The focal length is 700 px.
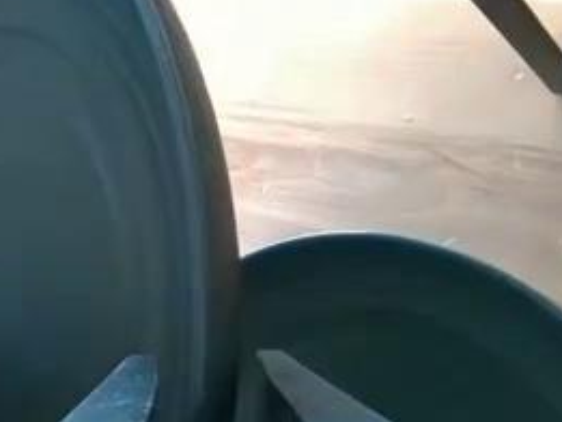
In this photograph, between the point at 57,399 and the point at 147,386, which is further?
the point at 57,399

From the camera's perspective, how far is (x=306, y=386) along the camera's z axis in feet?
0.299

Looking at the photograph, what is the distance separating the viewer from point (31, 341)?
0.531 ft

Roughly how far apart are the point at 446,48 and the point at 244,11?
0.094m

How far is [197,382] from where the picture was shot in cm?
9.8

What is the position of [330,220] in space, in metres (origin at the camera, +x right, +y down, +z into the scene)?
(0.018, 0.004, 0.275)

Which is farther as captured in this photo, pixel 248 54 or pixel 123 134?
pixel 248 54

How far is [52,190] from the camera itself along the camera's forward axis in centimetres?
15.9

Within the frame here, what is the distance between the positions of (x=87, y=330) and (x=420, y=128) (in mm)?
156

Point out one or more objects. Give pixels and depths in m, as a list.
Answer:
- flat dark plate (448,392): 0.231 m

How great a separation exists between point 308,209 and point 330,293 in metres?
0.042

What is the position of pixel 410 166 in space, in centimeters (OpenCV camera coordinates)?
(4.4, -1.5, 26.4)

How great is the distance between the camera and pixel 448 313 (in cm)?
23.1

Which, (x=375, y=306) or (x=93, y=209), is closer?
(x=93, y=209)

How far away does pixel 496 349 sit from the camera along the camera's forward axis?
22.4 centimetres

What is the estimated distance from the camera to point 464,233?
250 millimetres

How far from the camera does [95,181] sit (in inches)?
5.92

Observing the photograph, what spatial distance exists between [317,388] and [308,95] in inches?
8.39
